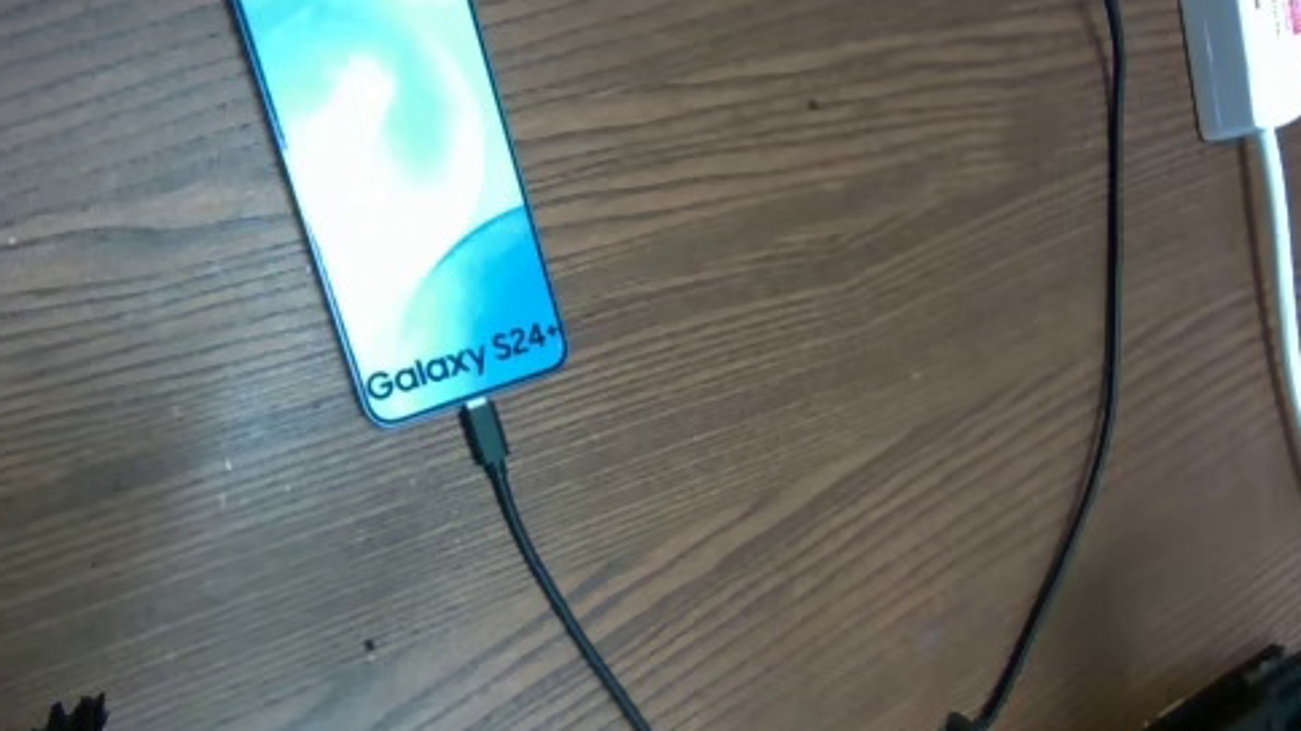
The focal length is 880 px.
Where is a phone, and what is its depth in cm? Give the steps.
Location: (364, 41)
Endpoints: (295, 205), (509, 140)
Size in pixels = √((509 − 295)² + (205 − 140)²) = 224 px
Real size ≈ 7.4 cm
Depth = focal length × real size / size in pixels = 880 × 7.4 / 224 = 29.1 cm
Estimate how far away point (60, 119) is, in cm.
25.0
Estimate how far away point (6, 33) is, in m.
0.243
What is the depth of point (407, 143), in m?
0.280
